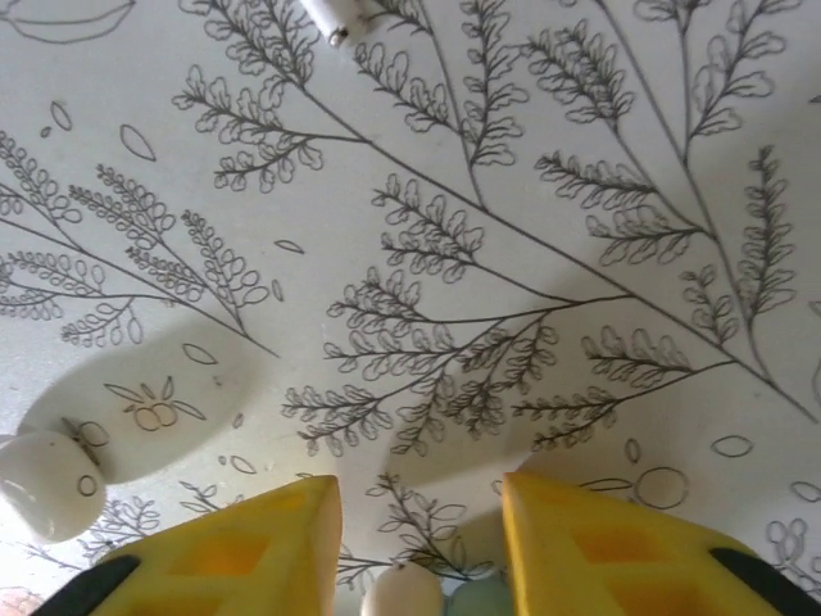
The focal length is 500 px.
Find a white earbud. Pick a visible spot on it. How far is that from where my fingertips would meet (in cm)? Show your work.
Where the fingertips would meet: pixel (420, 498), depth ≈ 9.3 cm
White earbud: pixel (45, 483), depth ≈ 8.9 cm
Ahead = object depth − fingertip depth = 8.9 − 9.3 = -0.4 cm
Right of the fingertips ≈ -6.8 cm
Down from the fingertips ≈ -0.4 cm
Distance = √(ahead² + right² + down²) = √((-0.4)² + (-6.8)² + (-0.4)²) = 6.8 cm
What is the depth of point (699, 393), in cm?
8.3
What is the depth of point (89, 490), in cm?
9.4
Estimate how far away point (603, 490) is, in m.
0.090
